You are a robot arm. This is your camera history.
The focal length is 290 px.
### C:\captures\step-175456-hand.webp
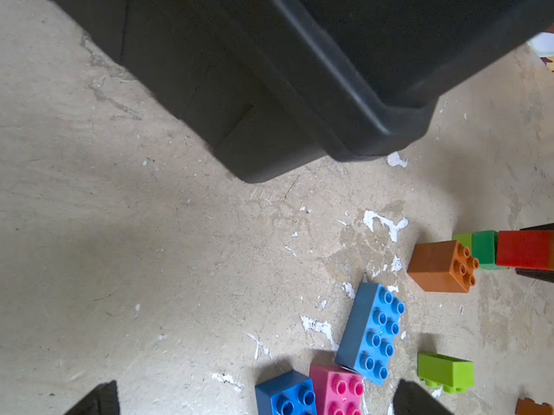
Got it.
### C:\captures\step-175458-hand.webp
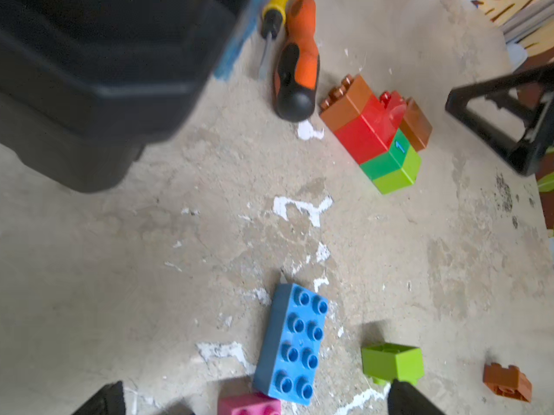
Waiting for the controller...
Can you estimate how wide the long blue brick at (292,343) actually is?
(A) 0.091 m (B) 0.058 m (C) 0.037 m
C
